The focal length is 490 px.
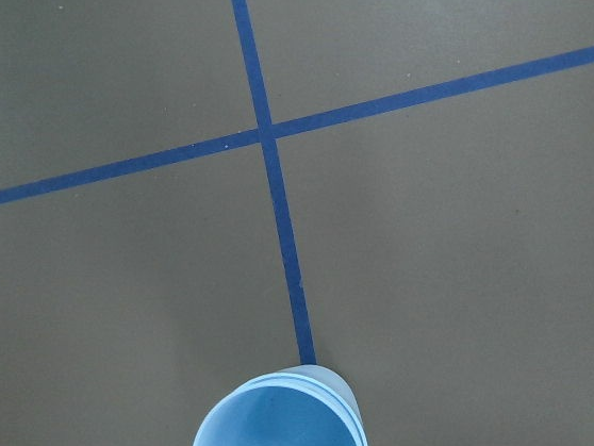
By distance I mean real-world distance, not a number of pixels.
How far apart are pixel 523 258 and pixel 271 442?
0.189m

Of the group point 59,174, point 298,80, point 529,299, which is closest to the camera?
point 529,299

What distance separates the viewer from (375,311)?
306mm

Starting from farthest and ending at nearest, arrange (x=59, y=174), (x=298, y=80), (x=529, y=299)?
(x=59, y=174), (x=298, y=80), (x=529, y=299)

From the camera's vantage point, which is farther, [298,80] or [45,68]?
[45,68]

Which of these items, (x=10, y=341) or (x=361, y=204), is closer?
(x=361, y=204)

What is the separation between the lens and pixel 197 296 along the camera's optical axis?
0.326 m

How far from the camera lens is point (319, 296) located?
12.32 inches

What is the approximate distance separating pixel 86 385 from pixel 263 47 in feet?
0.848

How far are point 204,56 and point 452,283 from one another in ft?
0.737

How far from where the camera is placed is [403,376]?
0.299 meters

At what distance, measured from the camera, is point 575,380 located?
283 millimetres

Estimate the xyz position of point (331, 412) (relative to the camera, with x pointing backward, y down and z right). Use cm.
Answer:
(-29.9, 11.6, 2.1)

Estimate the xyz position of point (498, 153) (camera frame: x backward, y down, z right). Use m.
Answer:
(-0.304, -0.043, 0.125)

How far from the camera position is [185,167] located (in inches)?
13.26

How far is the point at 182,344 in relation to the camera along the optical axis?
0.324m

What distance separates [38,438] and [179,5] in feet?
1.029

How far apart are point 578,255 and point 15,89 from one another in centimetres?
39.9

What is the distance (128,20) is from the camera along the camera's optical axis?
35.5cm

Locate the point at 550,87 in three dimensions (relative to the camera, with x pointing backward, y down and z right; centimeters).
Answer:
(-30.3, -8.4, 15.8)

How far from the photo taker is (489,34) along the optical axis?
0.313m

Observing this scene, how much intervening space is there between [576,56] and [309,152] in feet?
0.577

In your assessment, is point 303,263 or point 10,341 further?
point 10,341
